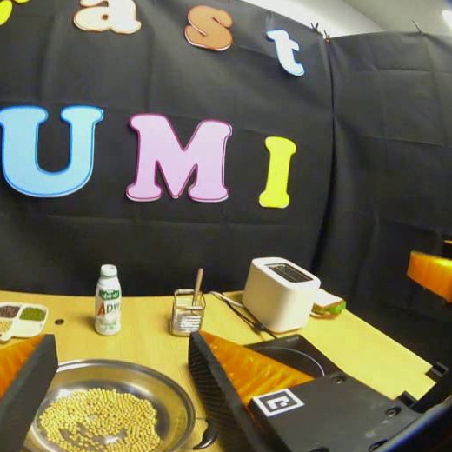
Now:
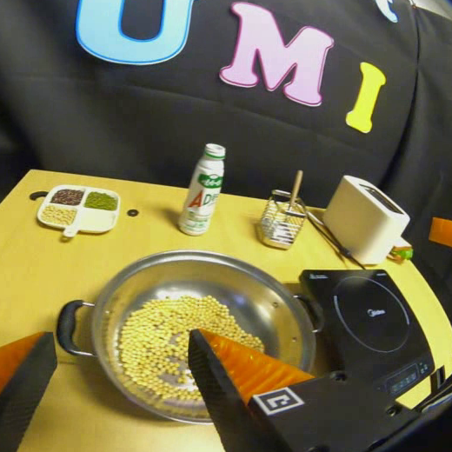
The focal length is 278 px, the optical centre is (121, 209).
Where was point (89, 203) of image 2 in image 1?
[23, 316]
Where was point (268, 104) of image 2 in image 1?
[176, 211]
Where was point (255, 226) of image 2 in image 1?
[167, 320]
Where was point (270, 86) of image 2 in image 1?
[175, 193]
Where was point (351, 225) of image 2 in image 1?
[263, 302]
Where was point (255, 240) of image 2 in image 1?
[166, 332]
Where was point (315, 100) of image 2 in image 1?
[222, 194]
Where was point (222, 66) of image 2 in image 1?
[127, 185]
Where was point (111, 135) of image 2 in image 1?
[41, 256]
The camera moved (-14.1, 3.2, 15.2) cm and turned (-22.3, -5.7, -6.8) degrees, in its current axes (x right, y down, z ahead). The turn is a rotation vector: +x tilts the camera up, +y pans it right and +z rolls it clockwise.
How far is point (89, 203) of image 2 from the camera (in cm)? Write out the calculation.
Match in image 1: (23, 316)
Lens distortion: too large to triangulate
Depth ≈ 59.2 cm
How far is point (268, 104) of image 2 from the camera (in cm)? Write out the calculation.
Match in image 1: (176, 211)
Lens distortion: too large to triangulate
Depth ≈ 67.4 cm
